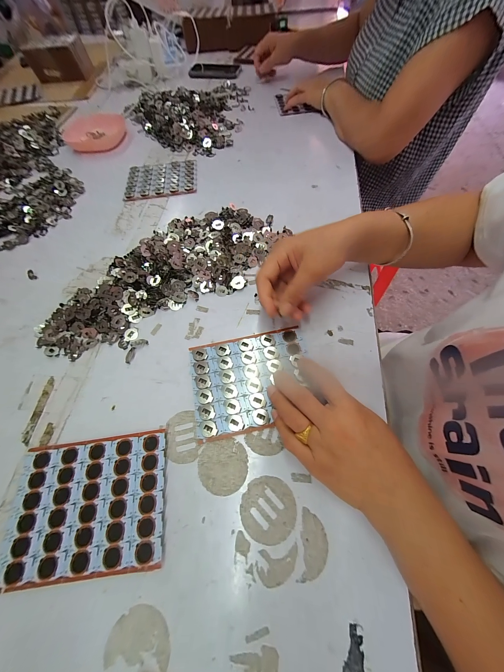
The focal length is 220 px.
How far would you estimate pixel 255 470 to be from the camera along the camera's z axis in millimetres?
233

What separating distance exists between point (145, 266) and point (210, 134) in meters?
0.421

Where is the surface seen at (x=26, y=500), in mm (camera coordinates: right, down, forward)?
(-234, 170, 228)

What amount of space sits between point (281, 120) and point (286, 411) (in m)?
0.708

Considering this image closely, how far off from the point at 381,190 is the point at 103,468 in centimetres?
79.9

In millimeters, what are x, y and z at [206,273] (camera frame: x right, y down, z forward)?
(-71, -96, 341)

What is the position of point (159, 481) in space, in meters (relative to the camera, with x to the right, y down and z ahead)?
(-0.096, 0.150, 0.227)

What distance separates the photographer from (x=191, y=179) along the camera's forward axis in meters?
0.458

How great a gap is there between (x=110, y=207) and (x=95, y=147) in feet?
0.825

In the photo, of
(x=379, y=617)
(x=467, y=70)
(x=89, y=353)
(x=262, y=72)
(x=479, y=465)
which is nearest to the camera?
(x=479, y=465)

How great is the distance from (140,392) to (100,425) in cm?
5.5

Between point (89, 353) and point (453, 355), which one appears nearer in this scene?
point (453, 355)

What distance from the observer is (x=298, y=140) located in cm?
50.9

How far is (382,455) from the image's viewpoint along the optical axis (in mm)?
190

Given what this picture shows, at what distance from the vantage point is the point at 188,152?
513mm

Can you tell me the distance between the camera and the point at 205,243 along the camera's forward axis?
1.180 ft

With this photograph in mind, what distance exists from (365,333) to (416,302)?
115.5 centimetres

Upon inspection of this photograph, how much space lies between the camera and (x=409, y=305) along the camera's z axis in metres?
1.177

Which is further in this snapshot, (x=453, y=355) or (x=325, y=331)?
(x=325, y=331)

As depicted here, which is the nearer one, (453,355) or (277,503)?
(453,355)

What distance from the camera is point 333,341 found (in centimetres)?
29.0

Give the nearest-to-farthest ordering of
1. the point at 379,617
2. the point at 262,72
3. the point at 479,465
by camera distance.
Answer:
the point at 479,465 < the point at 379,617 < the point at 262,72

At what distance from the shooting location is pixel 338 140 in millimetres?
499
